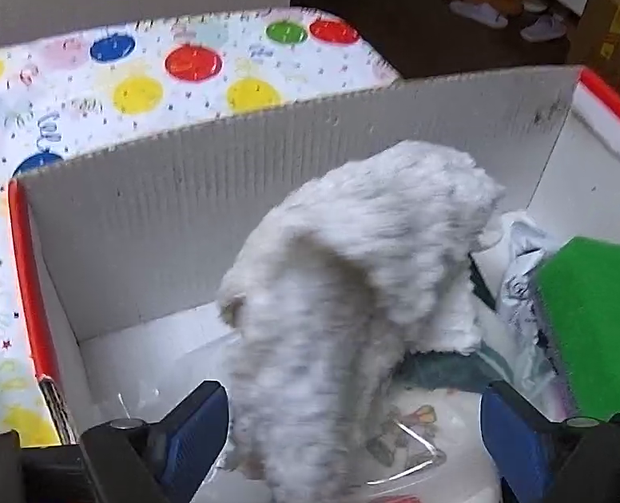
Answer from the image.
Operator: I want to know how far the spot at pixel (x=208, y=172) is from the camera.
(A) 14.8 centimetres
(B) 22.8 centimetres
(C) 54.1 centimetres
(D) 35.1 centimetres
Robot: B
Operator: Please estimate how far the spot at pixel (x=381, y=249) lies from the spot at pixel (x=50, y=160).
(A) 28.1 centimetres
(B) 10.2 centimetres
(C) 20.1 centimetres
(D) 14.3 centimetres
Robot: A
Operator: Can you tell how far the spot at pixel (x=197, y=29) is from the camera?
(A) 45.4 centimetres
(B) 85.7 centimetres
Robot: A
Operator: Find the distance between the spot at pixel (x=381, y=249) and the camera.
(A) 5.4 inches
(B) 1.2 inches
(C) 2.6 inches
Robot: A
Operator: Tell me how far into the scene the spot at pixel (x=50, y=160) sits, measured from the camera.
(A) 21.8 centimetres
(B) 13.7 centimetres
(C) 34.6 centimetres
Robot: C
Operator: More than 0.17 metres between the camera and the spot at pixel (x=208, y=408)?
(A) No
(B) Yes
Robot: A
